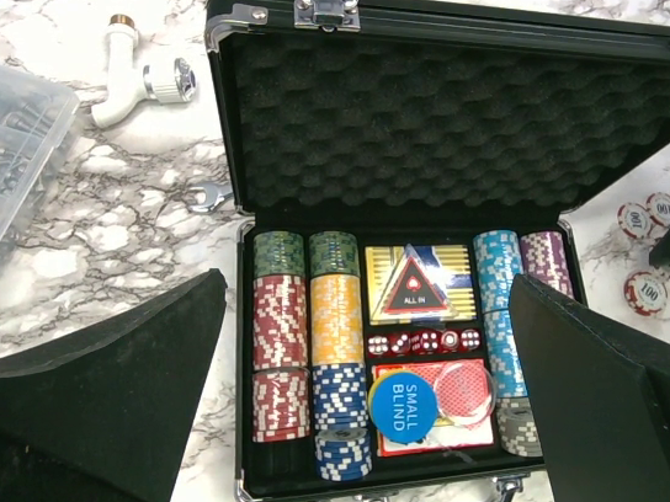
the blue disc near column 403, row 401 left-right offset = 1.9 cm to the right
left or right the white pipe fitting near column 165, row 84 = left
L/R of the small wrench near column 217, row 195 w.r.t. gripper = left
